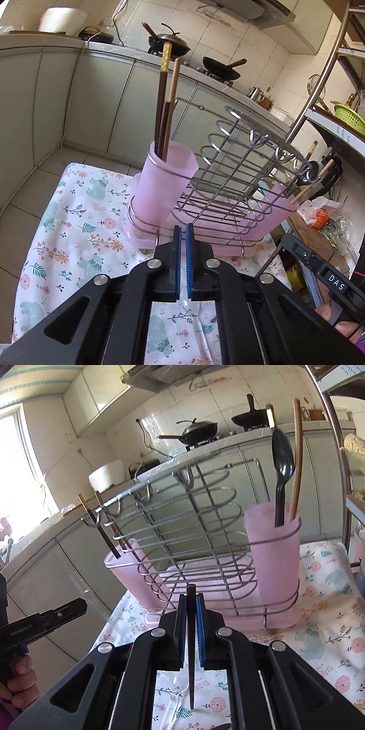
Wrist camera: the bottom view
which farther the thin dark utensil at (191, 646) vs the black spoon at (281, 477): The black spoon
sensor-to-spot at (310, 457) distance: 649 millimeters
spatial distance the spot at (307, 496) to the black spoon at (281, 477): 928 millimeters
